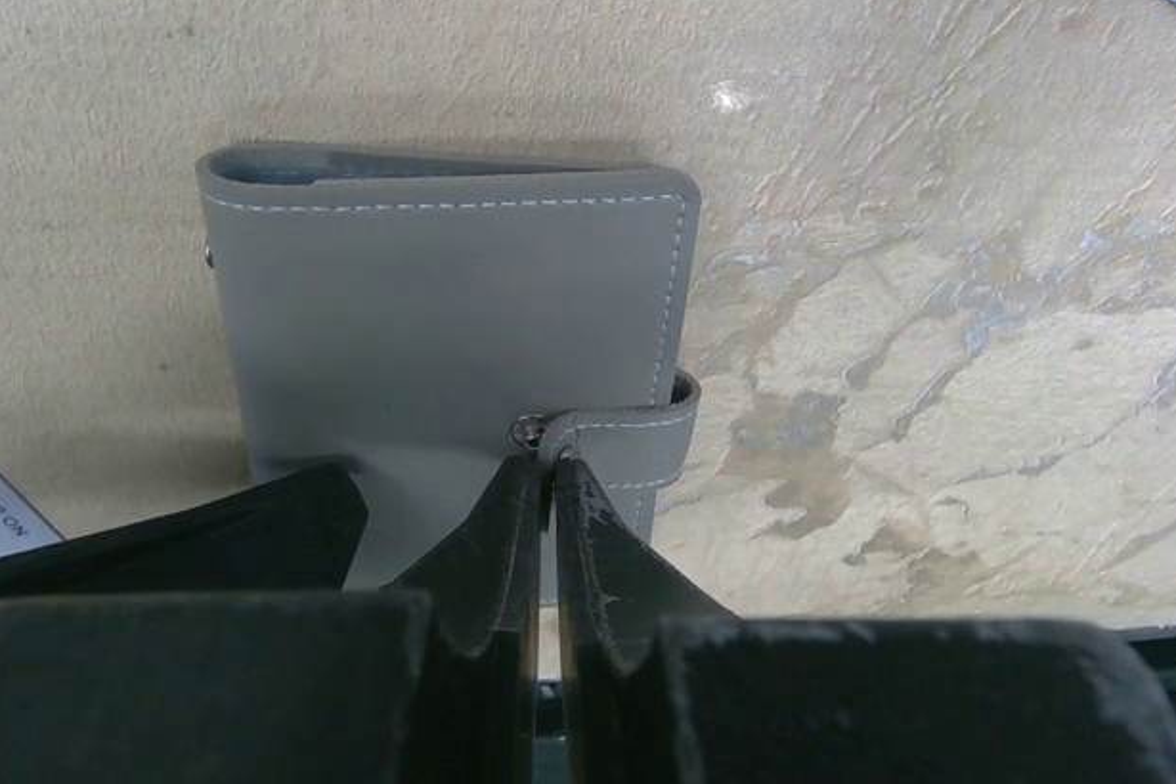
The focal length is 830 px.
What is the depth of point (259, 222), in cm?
13.0
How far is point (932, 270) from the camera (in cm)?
16.3
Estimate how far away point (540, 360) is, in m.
0.149
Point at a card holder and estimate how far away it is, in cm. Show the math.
Location: (454, 289)
Edge pixels: (232, 364), (675, 368)
Span in pixels = √((675 − 232)² + (368 − 364)²) = 443 px
Real span ≈ 7.8 cm
Depth = focal length × real span / span in pixels = 830 × 7.8 / 443 = 14.6 cm
